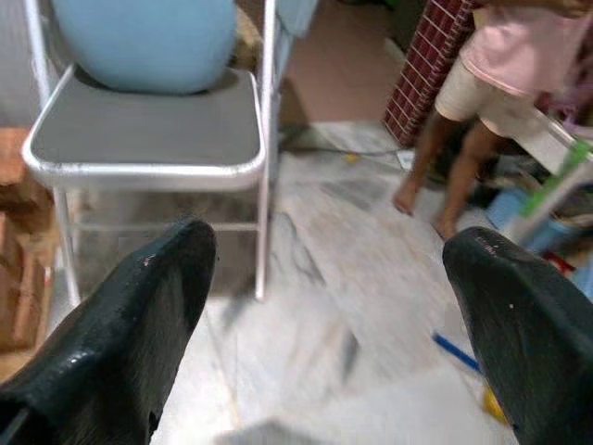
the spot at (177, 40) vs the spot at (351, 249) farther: The spot at (351, 249).
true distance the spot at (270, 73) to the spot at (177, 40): 7.3 inches.
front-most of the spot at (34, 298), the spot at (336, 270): The spot at (34, 298).
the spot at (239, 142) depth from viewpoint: 26.5 inches.
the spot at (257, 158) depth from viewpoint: 25.5 inches.
